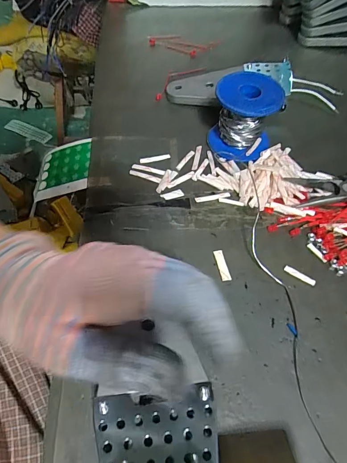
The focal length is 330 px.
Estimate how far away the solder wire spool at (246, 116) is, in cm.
32.8
